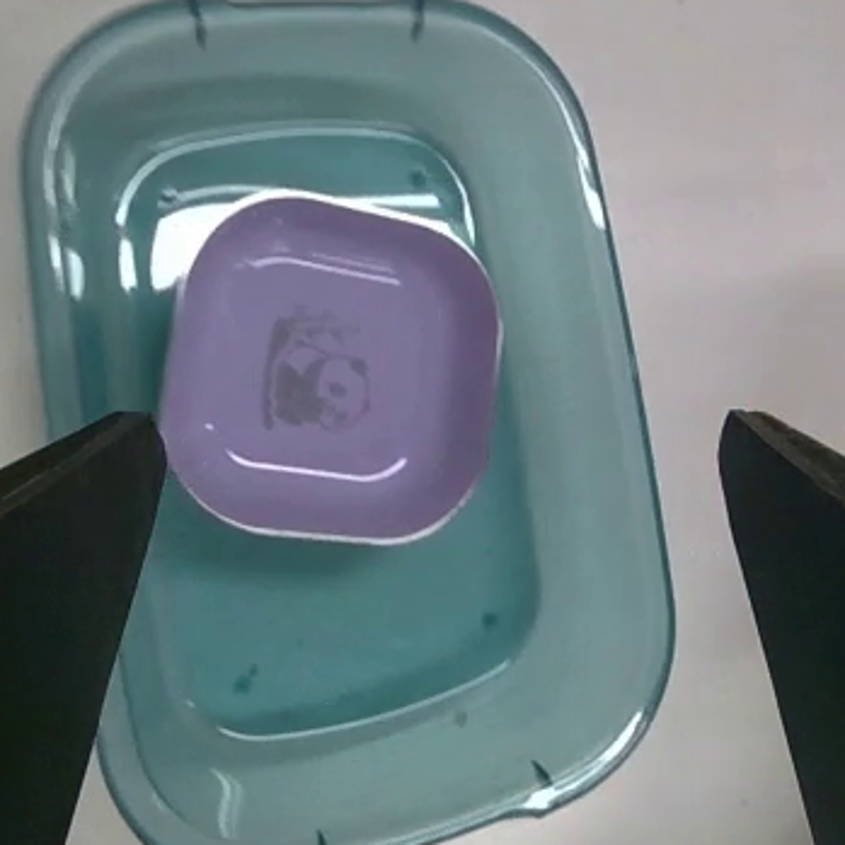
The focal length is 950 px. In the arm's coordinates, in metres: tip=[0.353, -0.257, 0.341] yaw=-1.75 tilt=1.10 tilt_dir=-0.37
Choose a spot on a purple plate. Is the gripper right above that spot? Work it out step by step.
Purple plate: pixel (335, 337)
Spot straight below the gripper: (233, 473)
Offset right in the picture ≈ 0.045 m
Offset up in the picture ≈ 0.063 m
Picture right, in the arm's axes = (cos(yaw), sin(yaw)) = (cos(-1.75), sin(-1.75)) = (-0.178, -0.984)
Picture up, in the arm's axes = (-sin(yaw), cos(yaw)) = (0.984, -0.178)
Move = offset right × picture right + offset up × picture up = 0.045 × (-0.178, -0.984) + 0.063 × (0.984, -0.178) = (0.054, -0.055) m
Target = tip + move = (0.353, -0.257) + (0.054, -0.055) = (0.407, -0.312) m
Length of the move = √(0.054² + (-0.055)²) = 0.077 m
Lined up (within 0.02 m)? 0.077 ≥ 0.02, so no
